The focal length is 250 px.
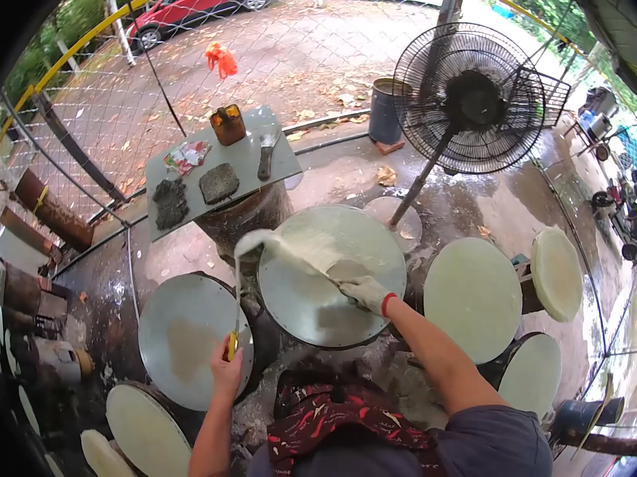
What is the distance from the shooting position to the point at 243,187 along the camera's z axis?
62.9 cm

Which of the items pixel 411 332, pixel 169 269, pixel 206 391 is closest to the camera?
pixel 411 332

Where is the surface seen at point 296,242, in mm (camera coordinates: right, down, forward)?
(-61, 10, 660)

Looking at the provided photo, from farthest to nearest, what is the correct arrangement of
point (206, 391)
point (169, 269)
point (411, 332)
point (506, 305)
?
point (169, 269) > point (506, 305) > point (206, 391) > point (411, 332)

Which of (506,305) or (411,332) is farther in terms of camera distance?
(506,305)

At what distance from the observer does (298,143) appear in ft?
6.05

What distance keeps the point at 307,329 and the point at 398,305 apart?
23.8cm

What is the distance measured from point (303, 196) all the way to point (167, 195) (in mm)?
1104

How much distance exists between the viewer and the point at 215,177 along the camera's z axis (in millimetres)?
631

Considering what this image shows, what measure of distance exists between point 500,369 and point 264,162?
97.7 centimetres

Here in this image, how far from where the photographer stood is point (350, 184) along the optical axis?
170.8 centimetres

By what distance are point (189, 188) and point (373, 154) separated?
1549 mm

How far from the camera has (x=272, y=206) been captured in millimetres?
786

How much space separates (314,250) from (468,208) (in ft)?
5.32

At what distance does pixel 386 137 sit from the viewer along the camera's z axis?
1.74 meters

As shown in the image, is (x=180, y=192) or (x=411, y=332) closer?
(x=411, y=332)

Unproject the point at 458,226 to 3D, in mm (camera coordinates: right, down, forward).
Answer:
(1052, -92, 1623)

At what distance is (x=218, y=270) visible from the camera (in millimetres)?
1480

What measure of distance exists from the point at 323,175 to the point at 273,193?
1.05 meters

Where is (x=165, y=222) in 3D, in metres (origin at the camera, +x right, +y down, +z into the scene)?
(-0.422, -0.045, 0.576)

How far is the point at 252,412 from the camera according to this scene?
1149mm

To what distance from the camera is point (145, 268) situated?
1.45m
